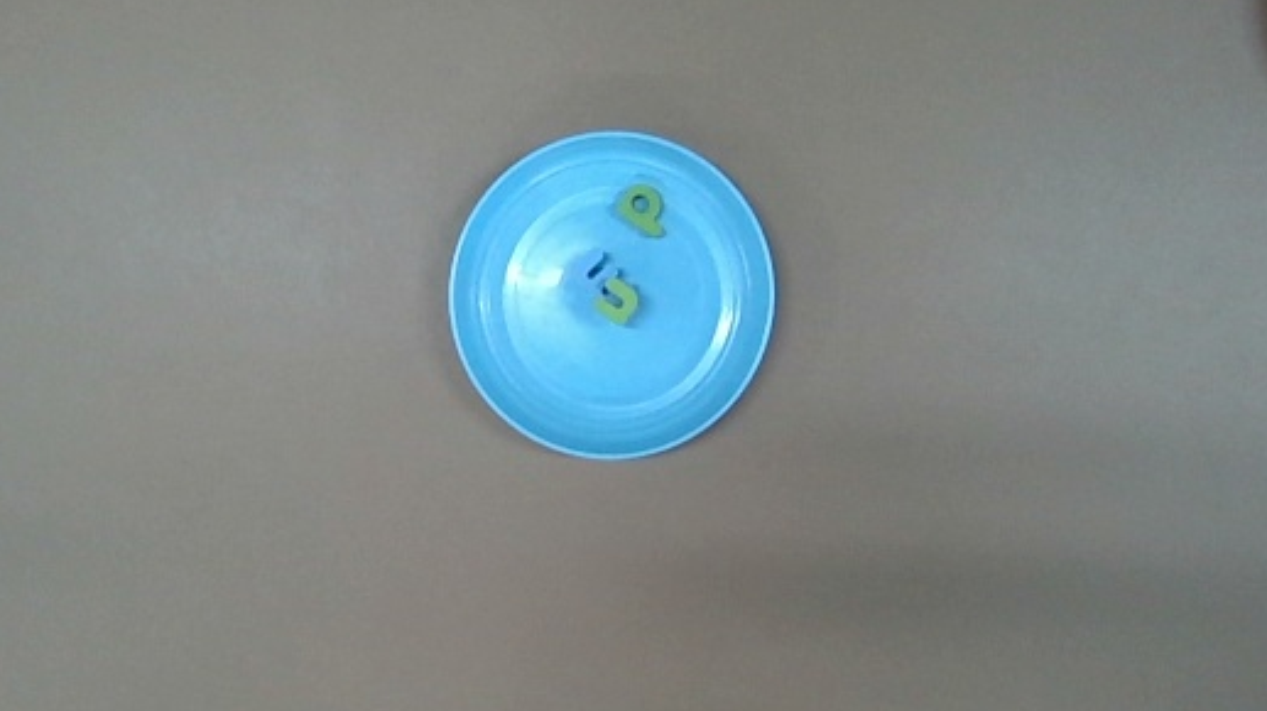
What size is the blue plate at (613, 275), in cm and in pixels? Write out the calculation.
Real size ≈ 19.9 cm
Edges: (611, 133), (611, 457)
Apparent size = 457 − 133 = 324 px
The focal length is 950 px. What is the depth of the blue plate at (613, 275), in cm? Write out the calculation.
Depth = focal length × real size / apparent size = 950 × 19.9 / 324 = 58.3 cm
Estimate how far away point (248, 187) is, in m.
0.613
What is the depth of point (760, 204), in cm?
59.8
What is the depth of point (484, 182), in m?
0.605
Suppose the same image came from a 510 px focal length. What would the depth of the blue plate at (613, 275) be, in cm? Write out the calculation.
Depth = focal length × real size / apparent size = 510 × 19.9 / 324 = 31.3 cm
